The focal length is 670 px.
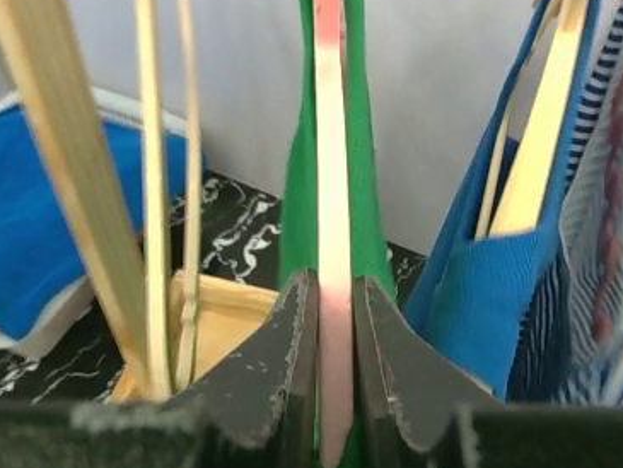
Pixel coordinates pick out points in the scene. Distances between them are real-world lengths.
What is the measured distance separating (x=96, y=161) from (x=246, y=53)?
0.31 metres

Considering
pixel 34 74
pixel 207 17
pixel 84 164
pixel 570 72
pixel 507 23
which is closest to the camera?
pixel 570 72

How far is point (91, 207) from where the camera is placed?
0.47 m

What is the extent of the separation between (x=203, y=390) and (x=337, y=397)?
0.126 feet

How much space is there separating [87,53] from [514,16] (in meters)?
0.56

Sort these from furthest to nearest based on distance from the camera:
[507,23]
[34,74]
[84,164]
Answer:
1. [507,23]
2. [84,164]
3. [34,74]

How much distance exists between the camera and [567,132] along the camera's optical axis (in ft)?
0.88

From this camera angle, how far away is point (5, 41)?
0.36 meters

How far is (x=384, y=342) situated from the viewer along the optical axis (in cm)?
10.1

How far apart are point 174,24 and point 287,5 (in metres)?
0.16

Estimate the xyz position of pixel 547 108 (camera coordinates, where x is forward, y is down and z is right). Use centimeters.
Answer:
(27.1, -5.2, 9.8)

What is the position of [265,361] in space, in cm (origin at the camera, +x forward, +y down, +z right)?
(9.5, 1.8, -0.6)

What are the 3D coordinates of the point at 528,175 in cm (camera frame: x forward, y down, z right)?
(25.4, -2.3, 8.4)

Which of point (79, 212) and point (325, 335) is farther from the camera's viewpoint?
point (79, 212)

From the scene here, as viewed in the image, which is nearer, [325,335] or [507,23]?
[325,335]

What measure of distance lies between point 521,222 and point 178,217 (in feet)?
2.21

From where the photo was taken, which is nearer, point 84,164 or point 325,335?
point 325,335

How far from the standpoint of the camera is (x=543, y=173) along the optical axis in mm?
254

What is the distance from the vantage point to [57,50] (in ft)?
1.29

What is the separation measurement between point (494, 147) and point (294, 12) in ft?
1.09

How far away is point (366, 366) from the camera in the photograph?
0.10m

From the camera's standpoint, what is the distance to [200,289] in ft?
2.45

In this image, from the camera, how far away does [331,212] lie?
139 millimetres
